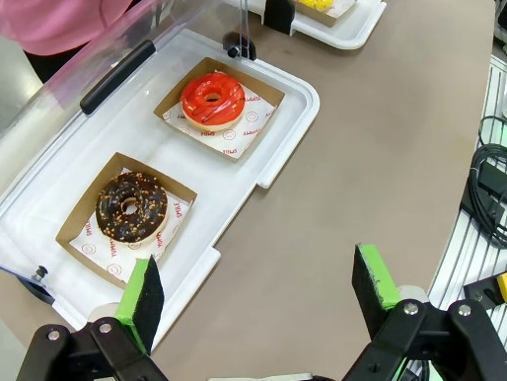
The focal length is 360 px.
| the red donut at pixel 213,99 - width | 9 centimeters |
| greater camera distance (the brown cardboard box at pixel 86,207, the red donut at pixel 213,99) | the red donut |
